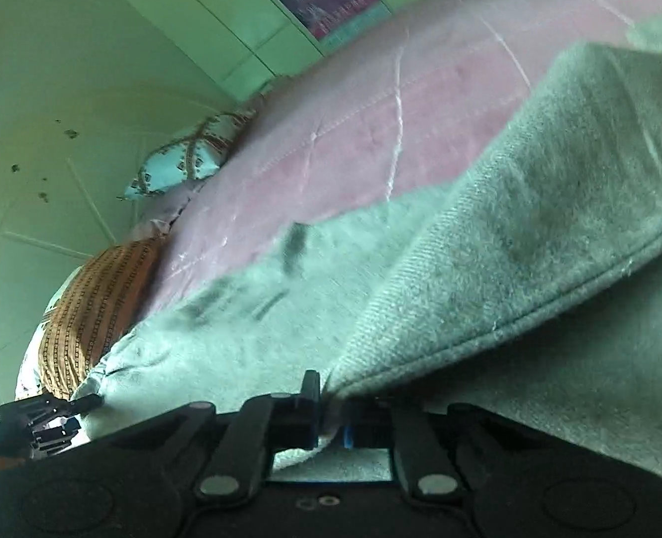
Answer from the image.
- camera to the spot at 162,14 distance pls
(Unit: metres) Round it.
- Roughly 1.54 m.
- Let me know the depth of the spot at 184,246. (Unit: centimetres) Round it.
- Roughly 72 cm.
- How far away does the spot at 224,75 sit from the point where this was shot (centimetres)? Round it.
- Roughly 185 cm.
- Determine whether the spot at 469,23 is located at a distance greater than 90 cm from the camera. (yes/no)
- No.
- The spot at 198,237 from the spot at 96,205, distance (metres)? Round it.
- Roughly 0.76 m.
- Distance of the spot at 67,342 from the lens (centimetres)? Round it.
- Roughly 58 cm.
